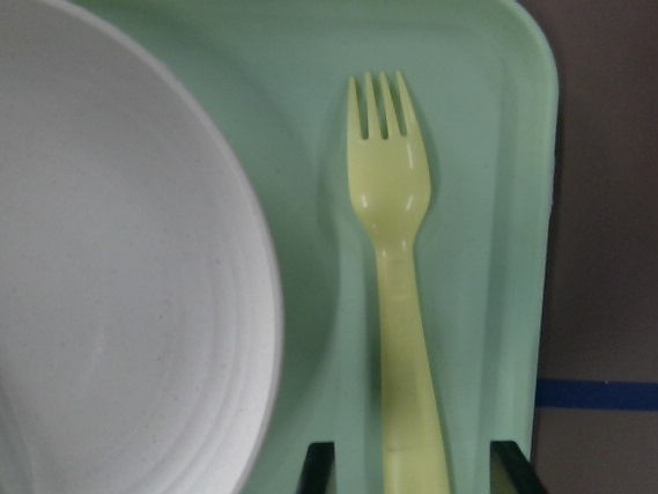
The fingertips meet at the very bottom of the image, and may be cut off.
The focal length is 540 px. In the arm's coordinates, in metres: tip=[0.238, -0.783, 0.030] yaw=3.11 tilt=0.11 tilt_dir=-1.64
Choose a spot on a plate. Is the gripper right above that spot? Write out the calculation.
Plate: pixel (116, 288)
Spot straight below the gripper: (408, 449)
Gap right in the image: about -0.099 m
Gap up in the image: about 0.057 m
Image right, in the arm's axes = (cos(yaw), sin(yaw)) = (cos(3.11), sin(3.11)) = (-1.000, 0.032)
Image up, in the arm's axes = (-sin(yaw), cos(yaw)) = (-0.032, -1.000)
Move = gap right * image right + gap up * image up = -0.099 * (-1.000, 0.032) + 0.057 * (-0.032, -1.000) = (0.097, -0.060) m
Goal = tip + move = (0.238, -0.783) + (0.097, -0.060) = (0.335, -0.843) m
Distance to move = sqrt(0.097^2 + (-0.060)^2) = 0.114 m
Lined up (within 0.02 m)? 0.114 >= 0.02, so no
